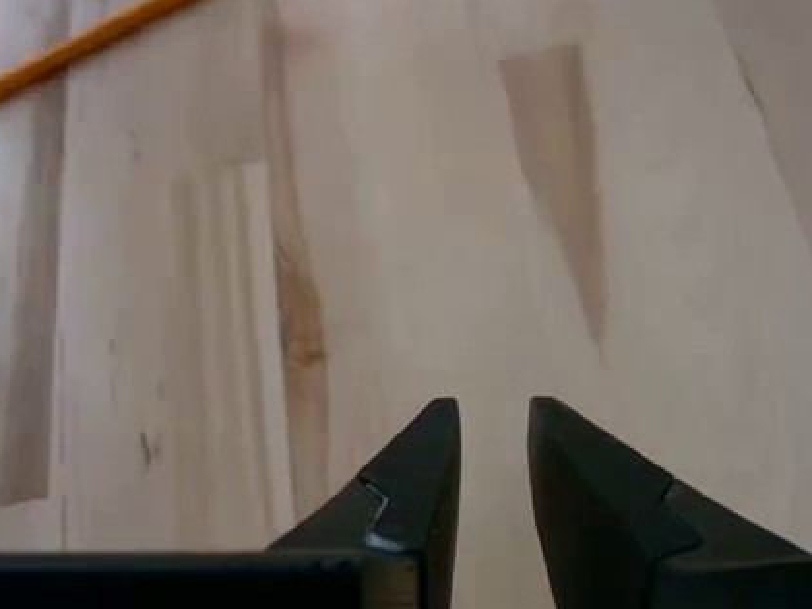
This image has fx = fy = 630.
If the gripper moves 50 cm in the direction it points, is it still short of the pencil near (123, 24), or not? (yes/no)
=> No.
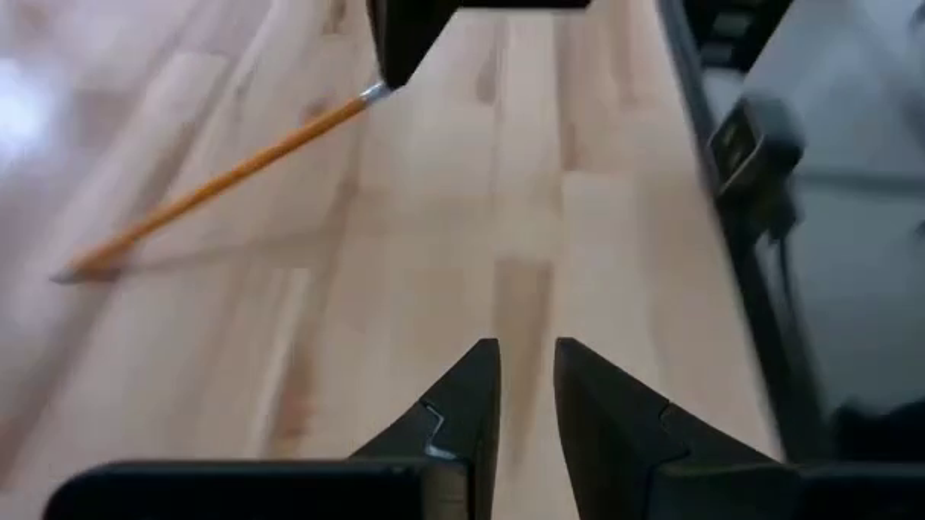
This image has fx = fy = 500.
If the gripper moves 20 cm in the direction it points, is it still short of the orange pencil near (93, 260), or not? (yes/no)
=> No.
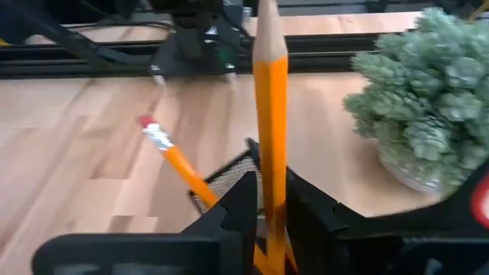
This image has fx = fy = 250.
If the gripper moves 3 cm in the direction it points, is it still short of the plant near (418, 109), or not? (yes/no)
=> Yes.
